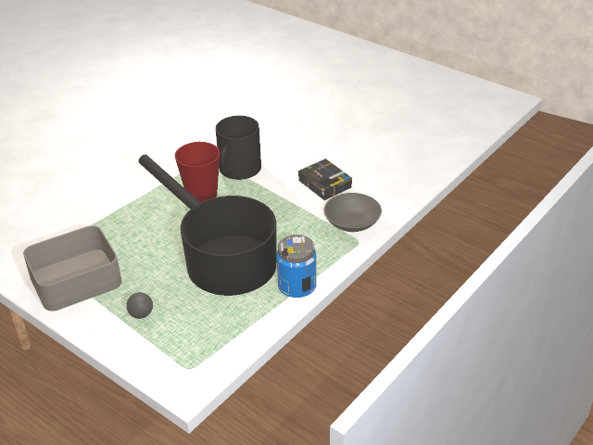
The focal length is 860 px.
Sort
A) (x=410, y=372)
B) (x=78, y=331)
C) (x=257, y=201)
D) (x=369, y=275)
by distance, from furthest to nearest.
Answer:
(x=369, y=275) > (x=257, y=201) > (x=78, y=331) > (x=410, y=372)

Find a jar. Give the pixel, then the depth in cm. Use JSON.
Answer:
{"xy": [296, 266], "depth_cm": 145.7}

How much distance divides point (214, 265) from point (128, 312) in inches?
6.79

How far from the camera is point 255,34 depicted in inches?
90.74

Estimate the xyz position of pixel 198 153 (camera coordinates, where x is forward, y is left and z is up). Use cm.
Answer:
(173.3, 19.7, 13.9)

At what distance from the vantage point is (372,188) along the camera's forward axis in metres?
1.755

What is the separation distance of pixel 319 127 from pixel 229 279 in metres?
0.571

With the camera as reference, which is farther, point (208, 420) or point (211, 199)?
point (208, 420)

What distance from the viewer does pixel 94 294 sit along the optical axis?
1521 mm

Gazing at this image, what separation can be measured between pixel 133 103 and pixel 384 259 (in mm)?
1260

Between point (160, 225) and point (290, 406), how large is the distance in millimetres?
1021

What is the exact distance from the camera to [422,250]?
3040mm

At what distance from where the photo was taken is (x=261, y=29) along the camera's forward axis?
7.643ft

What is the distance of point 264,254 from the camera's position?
1495 mm

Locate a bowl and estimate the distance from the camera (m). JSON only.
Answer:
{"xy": [352, 211], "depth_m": 1.690}

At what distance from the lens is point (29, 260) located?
1.552 m

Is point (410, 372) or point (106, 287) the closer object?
point (410, 372)

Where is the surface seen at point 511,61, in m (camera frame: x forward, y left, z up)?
(3.682, -0.922, 0.688)

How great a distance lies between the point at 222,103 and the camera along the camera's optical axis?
6.664 ft
